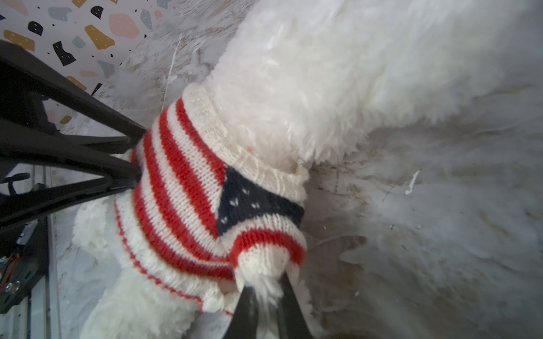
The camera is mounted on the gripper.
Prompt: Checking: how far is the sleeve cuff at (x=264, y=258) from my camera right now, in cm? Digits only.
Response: 7.6

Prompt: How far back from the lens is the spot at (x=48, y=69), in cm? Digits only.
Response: 10.8

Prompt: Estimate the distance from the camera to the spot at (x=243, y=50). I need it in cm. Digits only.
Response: 10.2

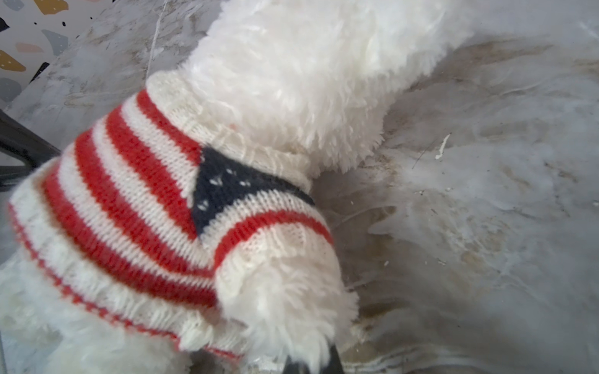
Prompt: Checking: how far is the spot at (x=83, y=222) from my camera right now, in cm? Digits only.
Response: 10.3

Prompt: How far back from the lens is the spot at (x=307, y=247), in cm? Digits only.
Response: 8.6

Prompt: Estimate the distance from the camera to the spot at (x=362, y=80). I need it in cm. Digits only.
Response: 11.5

